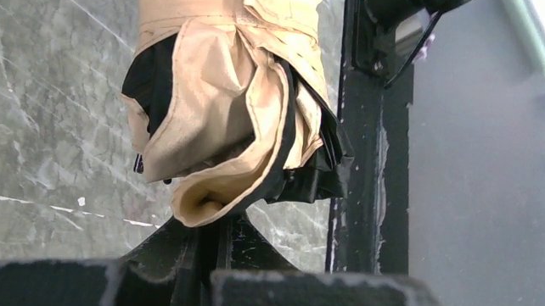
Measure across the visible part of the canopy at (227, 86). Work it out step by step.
Real size ~ 6.2 cm
Edge pixels: (122, 89), (325, 85)
Size in pixels = sqrt((325 - 122)**2 + (89 - 85)**2) = 203 px
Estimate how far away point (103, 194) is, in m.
0.31
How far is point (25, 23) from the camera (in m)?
0.31
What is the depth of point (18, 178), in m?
0.28
